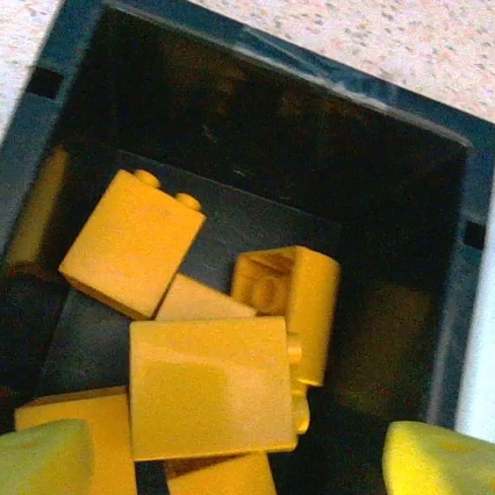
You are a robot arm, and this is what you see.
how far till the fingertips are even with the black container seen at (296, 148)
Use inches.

The black container seen at (296, 148) is 3.1 inches ahead.

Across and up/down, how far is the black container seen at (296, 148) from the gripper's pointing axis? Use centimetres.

To line the gripper up with the black container seen at (296, 148) in its own frame, it should move 1.8 centimetres right and 4.5 centimetres up.

